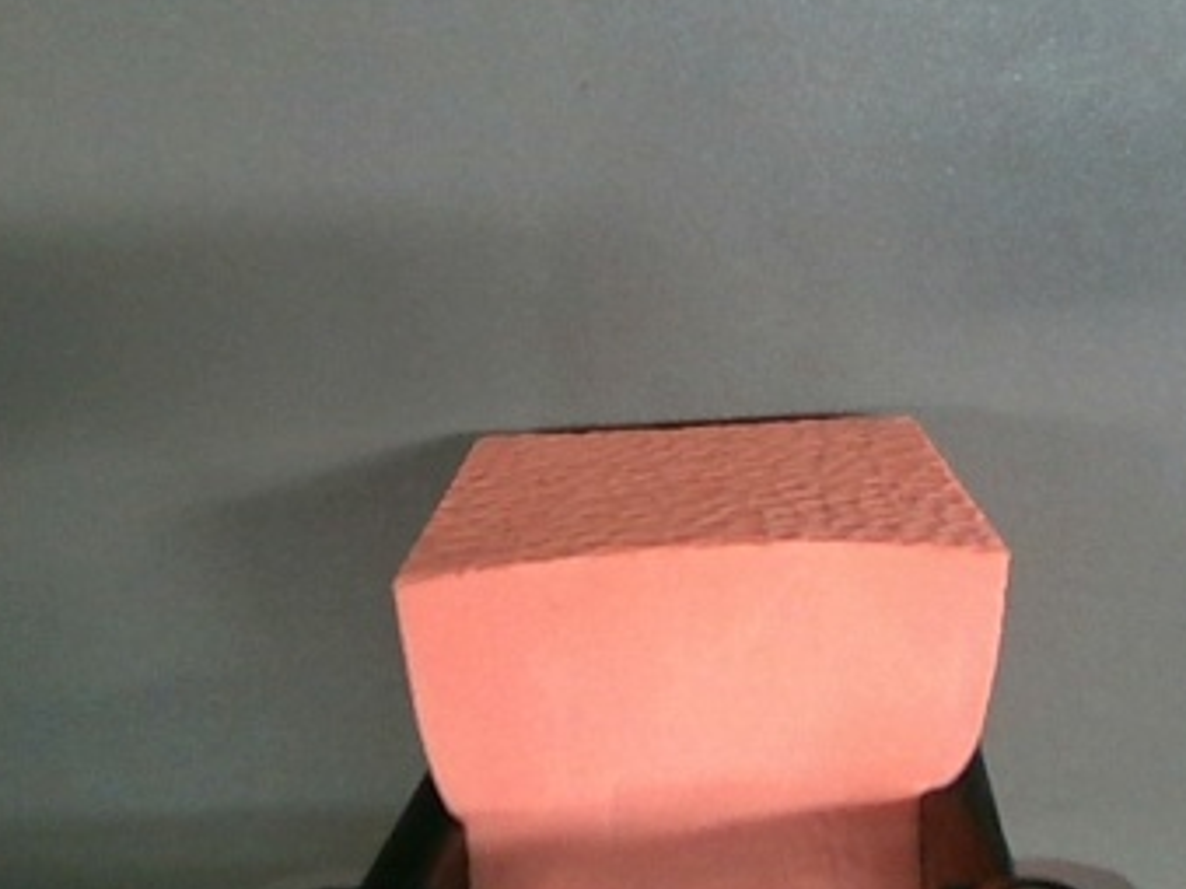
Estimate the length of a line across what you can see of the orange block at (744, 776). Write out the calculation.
Actual size ≈ 5.2 cm
Opposite edges: (447, 794), (963, 764)
Size in the image = √((963 − 447)² + (794 − 764)²) = 517 px
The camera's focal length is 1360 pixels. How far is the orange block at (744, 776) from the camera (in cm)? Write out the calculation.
Depth = focal length × actual size ÷ size in the image = 1360 × 5.2 ÷ 517 = 13.7 cm
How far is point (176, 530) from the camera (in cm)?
20.0
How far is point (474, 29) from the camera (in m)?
0.193
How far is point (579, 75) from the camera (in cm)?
19.6
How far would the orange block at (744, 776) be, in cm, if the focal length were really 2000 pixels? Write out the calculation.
Depth = focal length × actual size ÷ size in the image = 2000 × 5.2 ÷ 517 = 20.1 cm
